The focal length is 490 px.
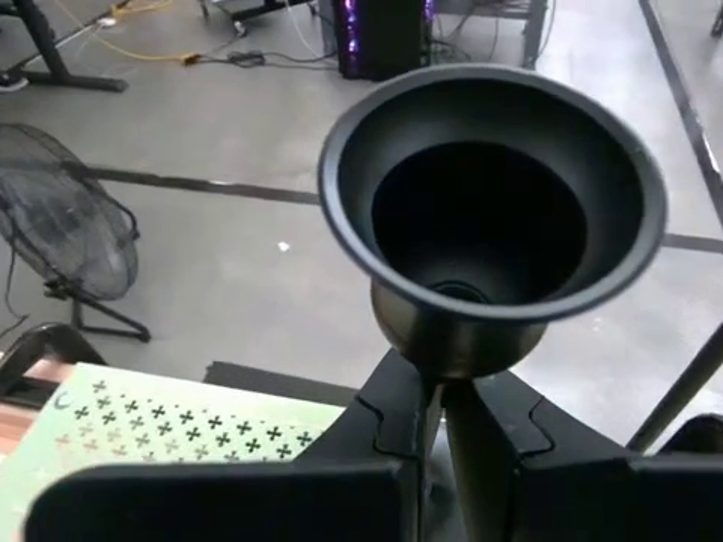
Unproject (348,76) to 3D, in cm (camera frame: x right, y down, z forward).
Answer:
(-6.5, -105.2, 263.8)

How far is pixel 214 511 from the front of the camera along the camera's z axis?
0.036 metres

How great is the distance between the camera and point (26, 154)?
1.412 metres

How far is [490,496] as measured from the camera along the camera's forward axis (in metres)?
0.066

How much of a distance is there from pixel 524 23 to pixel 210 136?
190.1 centimetres

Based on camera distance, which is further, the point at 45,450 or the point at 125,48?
the point at 125,48

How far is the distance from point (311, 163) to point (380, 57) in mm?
811

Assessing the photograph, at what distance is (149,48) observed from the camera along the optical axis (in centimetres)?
301.8

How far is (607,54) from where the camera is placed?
2.610 m

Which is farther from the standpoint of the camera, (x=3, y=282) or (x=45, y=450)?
(x=3, y=282)

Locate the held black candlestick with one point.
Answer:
[490, 219]

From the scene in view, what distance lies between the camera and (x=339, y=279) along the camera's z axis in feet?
5.365

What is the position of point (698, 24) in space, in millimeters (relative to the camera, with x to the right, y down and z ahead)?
(2020, -1480, 2777)

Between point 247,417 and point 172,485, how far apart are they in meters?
0.236

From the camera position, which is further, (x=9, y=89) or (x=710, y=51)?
(x=9, y=89)

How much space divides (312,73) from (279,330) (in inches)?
68.61

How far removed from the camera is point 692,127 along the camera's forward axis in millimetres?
2075

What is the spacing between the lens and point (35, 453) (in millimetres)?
253
